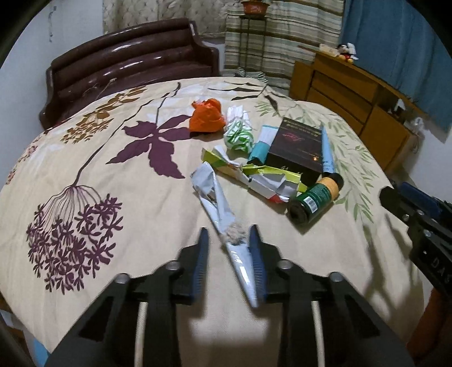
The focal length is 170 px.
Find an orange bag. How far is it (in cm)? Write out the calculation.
Pixel: (207, 118)
Edges: (189, 120), (222, 113)
Span in pixels = √((222 - 189)² + (120 - 113)²) = 34 px
Physical span ≈ 3.8 cm
Depth = focal length × physical span / span in pixels = 170 × 3.8 / 34 = 19.0 cm
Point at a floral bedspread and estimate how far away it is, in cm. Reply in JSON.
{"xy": [112, 175], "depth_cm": 15.6}
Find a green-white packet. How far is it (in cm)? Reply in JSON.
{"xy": [239, 135], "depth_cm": 16.8}
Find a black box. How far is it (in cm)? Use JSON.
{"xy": [296, 147], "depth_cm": 16.3}
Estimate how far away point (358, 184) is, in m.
0.163
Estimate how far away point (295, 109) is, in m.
0.267
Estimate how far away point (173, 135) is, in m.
0.199
